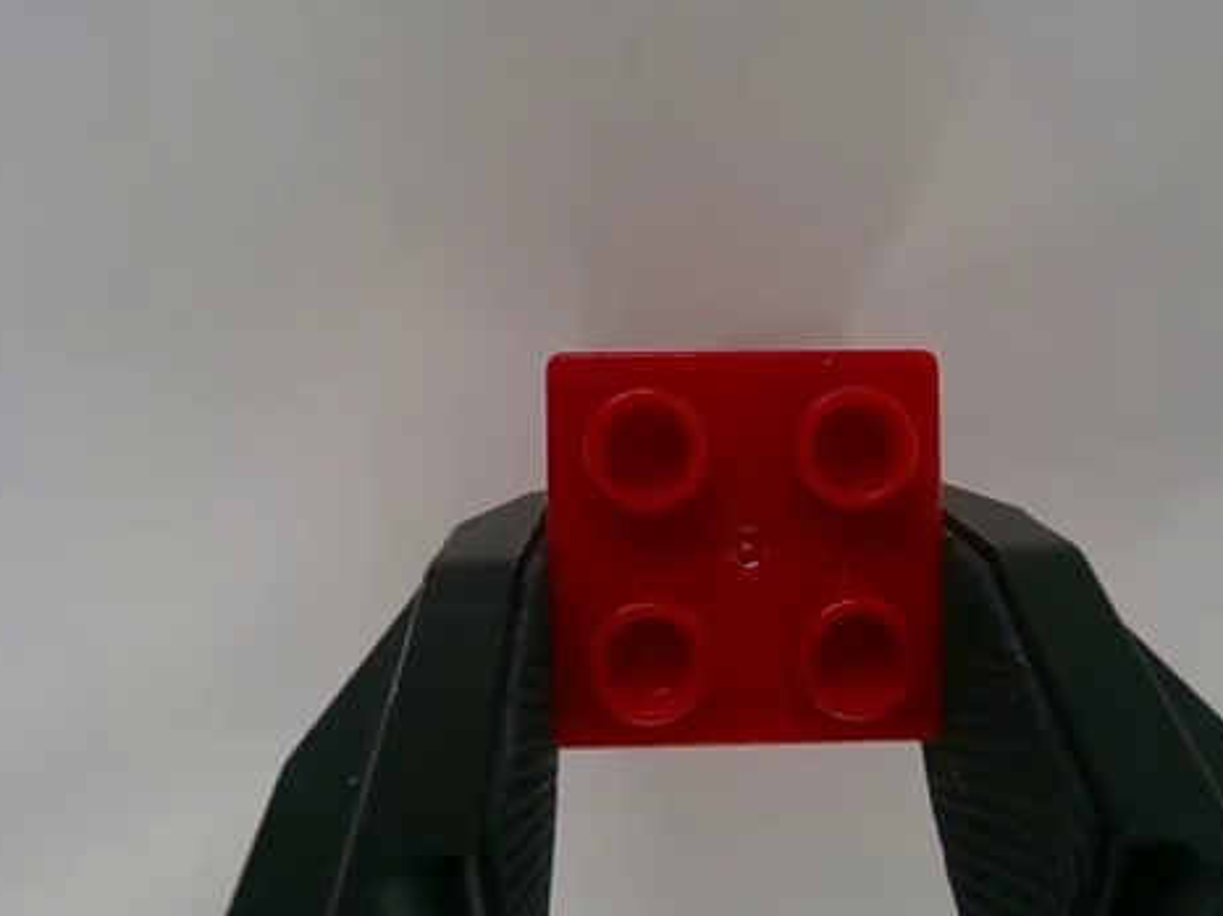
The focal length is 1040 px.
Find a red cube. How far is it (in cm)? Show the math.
Position in the image: (744, 499)
Edge pixels: (549, 550), (940, 545)
Span in pixels = sqrt((940 - 549)^2 + (550 - 545)^2) = 391 px
Physical span: about 3.1 cm
Distance = focal length * physical span / span in pixels = 1040 * 3.1 / 391 = 8.2 cm
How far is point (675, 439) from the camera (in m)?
0.081
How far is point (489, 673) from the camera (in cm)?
6.7
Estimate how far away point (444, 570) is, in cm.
7.5
